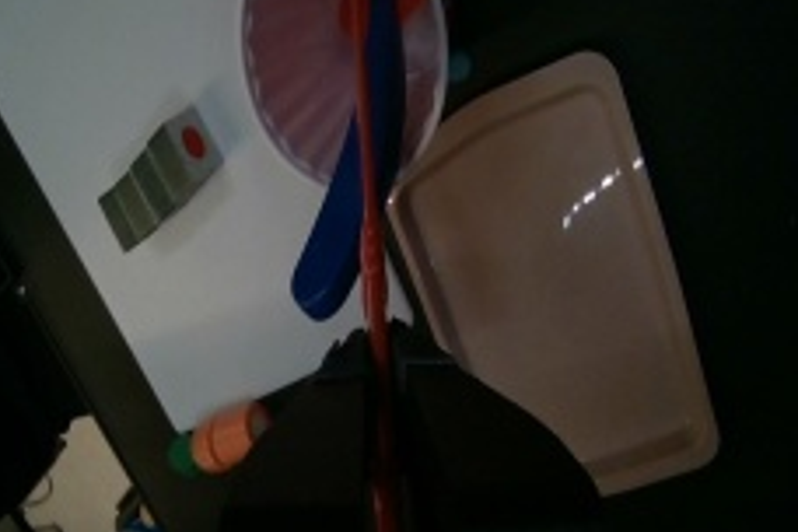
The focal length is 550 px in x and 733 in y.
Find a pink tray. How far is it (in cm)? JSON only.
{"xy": [568, 264], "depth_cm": 34.3}
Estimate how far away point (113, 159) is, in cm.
44.3
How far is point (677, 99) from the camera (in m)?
0.290
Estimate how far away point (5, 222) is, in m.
0.522
